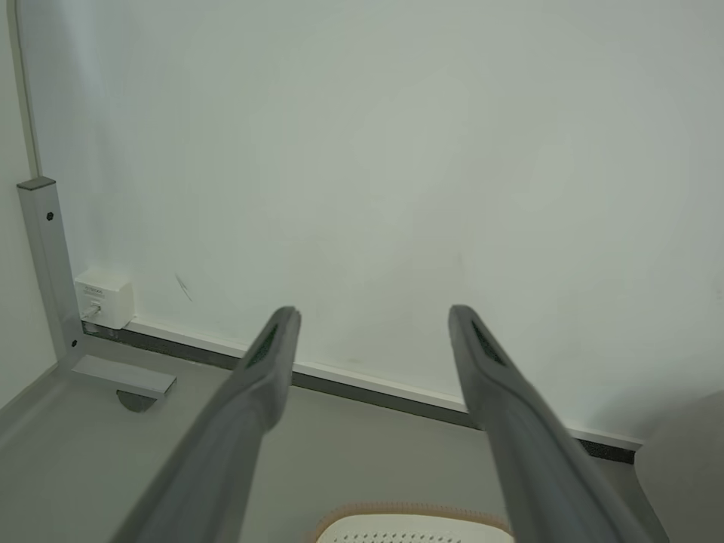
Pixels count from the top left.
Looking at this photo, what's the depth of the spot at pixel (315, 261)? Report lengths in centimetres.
64.1 centimetres.

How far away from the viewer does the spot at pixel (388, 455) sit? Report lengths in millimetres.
It's 675 millimetres away.

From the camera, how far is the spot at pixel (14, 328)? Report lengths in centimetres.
It's 49.0 centimetres away.

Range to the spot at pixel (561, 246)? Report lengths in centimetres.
The camera is 58.9 centimetres from the spot at pixel (561, 246).

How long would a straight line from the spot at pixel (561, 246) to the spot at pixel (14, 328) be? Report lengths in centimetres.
approx 81.6 centimetres

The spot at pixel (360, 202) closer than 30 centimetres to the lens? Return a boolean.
false

